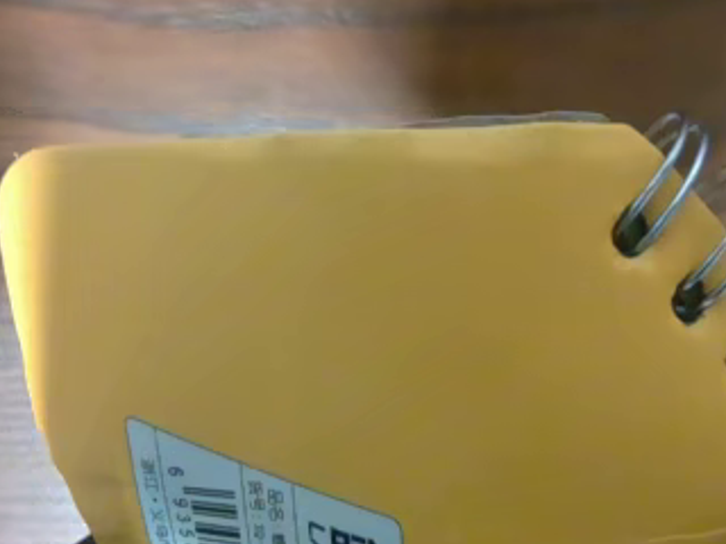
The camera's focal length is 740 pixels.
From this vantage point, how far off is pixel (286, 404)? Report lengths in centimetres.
6.8 cm
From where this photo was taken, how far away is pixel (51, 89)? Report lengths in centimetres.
18.1 cm
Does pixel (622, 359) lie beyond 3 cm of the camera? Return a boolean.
true
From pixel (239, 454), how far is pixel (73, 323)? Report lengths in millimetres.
20 mm
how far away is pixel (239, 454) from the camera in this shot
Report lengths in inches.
2.7 in
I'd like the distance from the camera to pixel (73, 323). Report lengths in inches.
2.9 in
